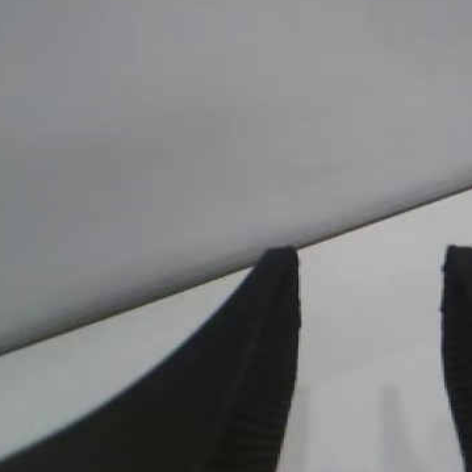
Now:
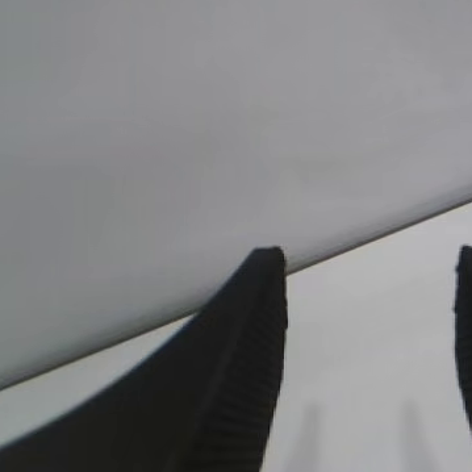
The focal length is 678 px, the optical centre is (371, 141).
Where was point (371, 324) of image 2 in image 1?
[357, 315]
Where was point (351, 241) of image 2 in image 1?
[339, 227]
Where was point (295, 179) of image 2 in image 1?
[282, 156]
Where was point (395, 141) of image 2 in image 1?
[391, 120]
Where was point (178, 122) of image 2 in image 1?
[157, 86]
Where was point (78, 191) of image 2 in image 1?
[44, 157]
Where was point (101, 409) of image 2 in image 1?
on the gripper
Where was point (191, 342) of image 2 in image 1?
on the gripper
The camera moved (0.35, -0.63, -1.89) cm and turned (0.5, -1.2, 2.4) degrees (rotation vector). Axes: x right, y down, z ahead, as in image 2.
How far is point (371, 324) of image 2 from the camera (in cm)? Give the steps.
In image 1: (357, 315)
Lens distortion: small
Without the rotation = (357, 315) rotated by (-0.5, 1.2, -2.4) degrees = (379, 321)
Shift in x = 379 - 371 = 8 px, too small to triangulate
Depth by eye ~ 30.4 cm
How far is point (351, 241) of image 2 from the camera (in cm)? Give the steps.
In image 1: (339, 227)
Lens distortion: small
Without the rotation = (339, 227) rotated by (-0.5, 1.2, -2.4) degrees = (357, 234)
Shift in y = 234 - 241 = -7 px, too small to triangulate
Depth by eye ~ 33.5 cm
